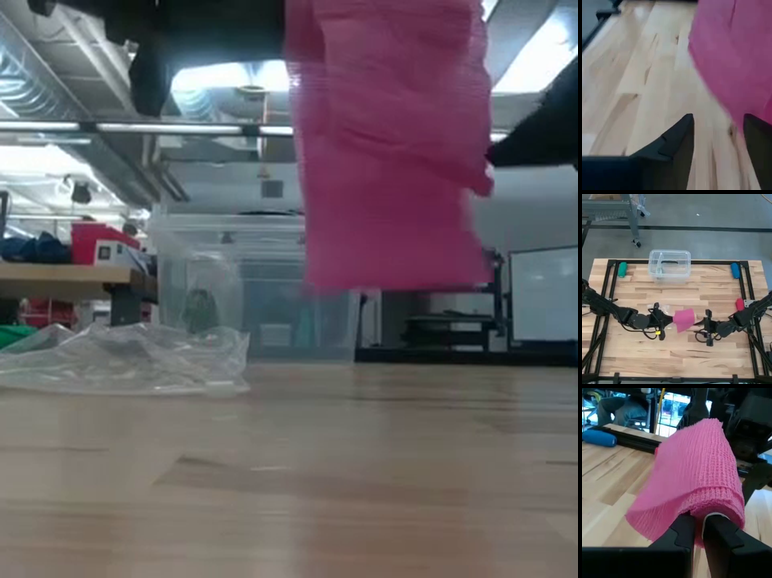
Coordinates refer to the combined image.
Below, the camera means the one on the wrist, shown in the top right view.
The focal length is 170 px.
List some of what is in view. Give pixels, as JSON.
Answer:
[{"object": "hanging fabric", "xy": [767, 63]}]

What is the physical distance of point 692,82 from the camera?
0.981ft

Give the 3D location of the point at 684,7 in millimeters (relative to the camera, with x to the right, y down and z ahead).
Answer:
(24, -261, 505)

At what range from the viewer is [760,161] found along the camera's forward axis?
0.077 metres

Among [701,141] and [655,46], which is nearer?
[701,141]

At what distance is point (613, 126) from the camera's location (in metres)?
0.252

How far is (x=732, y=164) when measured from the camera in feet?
0.660

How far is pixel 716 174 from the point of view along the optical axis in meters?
0.196

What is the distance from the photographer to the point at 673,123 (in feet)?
0.812

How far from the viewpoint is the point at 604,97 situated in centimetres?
28.7

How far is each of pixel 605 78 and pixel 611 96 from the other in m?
0.048

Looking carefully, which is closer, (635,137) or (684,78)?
(635,137)

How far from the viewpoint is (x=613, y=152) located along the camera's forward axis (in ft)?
0.740

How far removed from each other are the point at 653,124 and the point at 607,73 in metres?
0.145

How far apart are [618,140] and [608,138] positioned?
0.045ft

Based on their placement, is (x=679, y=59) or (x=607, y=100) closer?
(x=607, y=100)

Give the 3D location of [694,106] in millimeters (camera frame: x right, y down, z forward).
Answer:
(29, 18, 264)

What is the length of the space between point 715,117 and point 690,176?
0.089m
